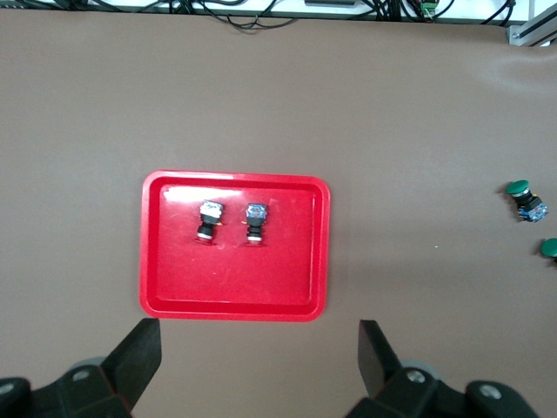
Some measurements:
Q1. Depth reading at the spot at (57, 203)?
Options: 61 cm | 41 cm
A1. 61 cm

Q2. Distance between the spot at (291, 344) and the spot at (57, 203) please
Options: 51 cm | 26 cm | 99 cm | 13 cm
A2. 51 cm

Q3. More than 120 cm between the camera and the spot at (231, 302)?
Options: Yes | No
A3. No

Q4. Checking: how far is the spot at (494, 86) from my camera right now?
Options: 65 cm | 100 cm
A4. 65 cm

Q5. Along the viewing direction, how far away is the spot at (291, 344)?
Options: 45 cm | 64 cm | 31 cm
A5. 64 cm

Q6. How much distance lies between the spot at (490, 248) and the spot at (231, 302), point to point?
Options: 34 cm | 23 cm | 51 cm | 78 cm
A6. 51 cm

